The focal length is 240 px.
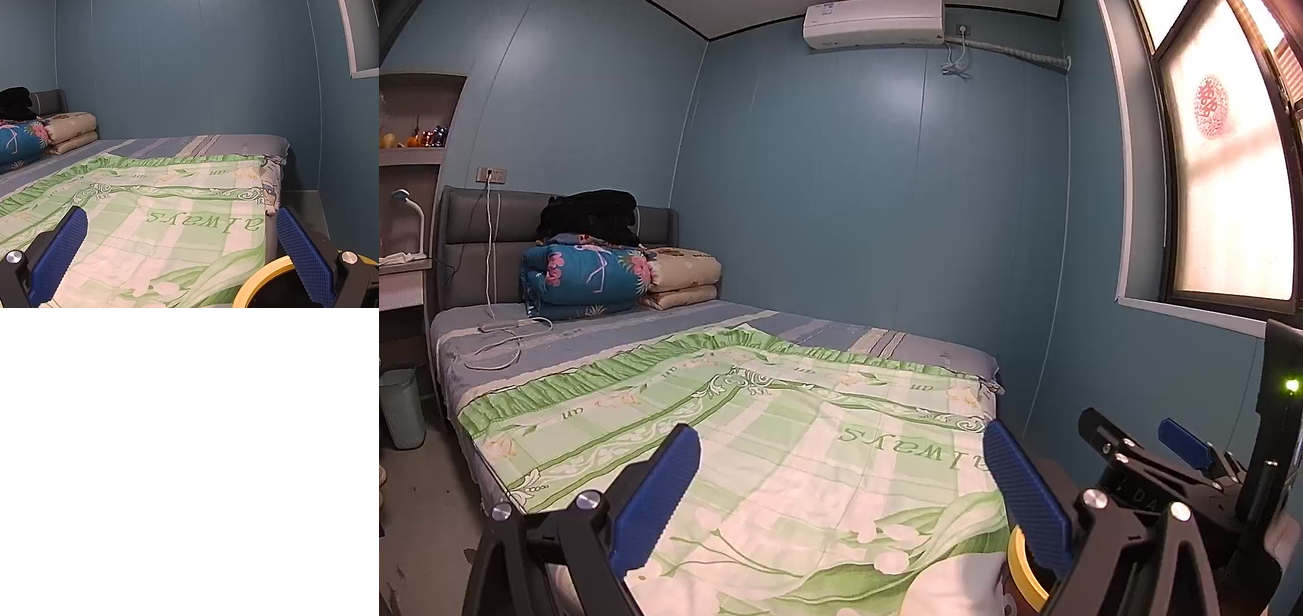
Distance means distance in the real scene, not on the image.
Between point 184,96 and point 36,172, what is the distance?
50.99 inches

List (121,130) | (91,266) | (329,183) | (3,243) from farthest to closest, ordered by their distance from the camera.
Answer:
(121,130), (329,183), (3,243), (91,266)

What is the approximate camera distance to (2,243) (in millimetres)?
526

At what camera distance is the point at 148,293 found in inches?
15.58

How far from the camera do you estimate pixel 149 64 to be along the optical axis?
6.414 feet

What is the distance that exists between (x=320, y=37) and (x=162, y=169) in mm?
1287

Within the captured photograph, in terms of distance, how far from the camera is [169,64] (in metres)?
1.891

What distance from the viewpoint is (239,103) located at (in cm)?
176.3

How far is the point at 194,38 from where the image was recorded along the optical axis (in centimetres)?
174.6

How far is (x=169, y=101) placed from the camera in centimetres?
197.6

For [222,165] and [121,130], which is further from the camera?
[121,130]

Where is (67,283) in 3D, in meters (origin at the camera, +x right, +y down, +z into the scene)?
(-0.265, 0.290, 0.411)

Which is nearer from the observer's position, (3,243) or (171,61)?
(3,243)

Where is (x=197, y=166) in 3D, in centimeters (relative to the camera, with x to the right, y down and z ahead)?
(3.3, 5.4, 105.1)

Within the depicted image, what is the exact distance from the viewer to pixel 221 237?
0.562 meters

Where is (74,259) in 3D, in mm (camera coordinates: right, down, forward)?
(-287, 272, 501)

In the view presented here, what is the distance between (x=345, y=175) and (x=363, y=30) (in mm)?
643

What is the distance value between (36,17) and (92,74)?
1149 millimetres

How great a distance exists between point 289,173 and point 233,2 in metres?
1.422

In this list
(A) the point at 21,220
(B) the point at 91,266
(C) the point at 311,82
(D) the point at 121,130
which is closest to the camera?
(B) the point at 91,266

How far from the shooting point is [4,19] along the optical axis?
5.273ft

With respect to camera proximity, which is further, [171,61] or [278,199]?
[171,61]

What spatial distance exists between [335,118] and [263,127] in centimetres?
67.0
